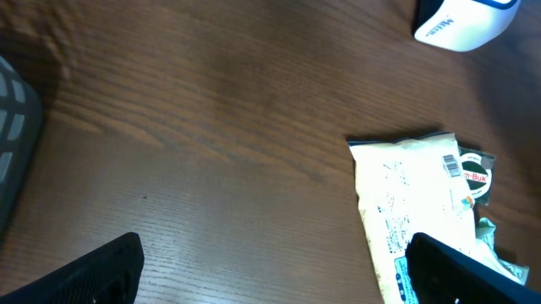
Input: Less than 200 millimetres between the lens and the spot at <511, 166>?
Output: no
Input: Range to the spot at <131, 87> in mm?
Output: 278 millimetres
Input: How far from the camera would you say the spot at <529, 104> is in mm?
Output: 376 millimetres
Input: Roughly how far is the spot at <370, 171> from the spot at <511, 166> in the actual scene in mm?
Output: 229 millimetres
